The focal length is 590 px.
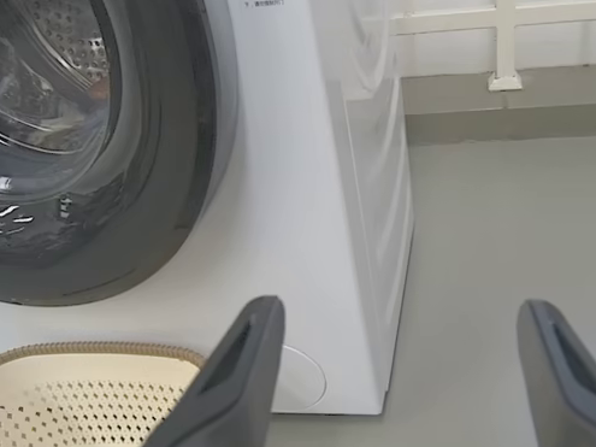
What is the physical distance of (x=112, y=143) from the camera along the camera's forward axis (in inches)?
19.10

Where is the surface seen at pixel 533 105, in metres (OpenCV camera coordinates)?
(0.478, -0.239, 1.139)

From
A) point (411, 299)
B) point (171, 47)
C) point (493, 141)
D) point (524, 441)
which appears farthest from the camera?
point (493, 141)

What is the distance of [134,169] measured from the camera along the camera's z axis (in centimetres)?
47.8

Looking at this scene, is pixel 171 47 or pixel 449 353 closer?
pixel 171 47

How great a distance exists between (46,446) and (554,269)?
67.9cm

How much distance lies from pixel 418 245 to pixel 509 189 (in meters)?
0.236

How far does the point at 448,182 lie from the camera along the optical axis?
108.9 centimetres

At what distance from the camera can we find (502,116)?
45.67 inches

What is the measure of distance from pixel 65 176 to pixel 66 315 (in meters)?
0.163

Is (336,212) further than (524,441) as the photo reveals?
No

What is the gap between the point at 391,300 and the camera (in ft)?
2.315

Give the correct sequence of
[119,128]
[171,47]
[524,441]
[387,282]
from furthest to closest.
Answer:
[387,282], [524,441], [119,128], [171,47]

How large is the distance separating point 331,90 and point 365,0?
17.3 cm

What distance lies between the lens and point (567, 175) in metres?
1.030

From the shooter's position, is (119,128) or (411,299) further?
(411,299)

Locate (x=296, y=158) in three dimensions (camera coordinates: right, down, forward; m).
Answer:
(0.000, -0.052, 0.477)

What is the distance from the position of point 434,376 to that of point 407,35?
81.8cm

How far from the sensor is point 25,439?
68.0 cm

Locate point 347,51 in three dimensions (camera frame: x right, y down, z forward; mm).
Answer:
(43, -149, 508)

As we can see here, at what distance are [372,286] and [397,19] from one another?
0.771 meters

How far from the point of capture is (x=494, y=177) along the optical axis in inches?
42.37

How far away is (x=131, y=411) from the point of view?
66.0cm
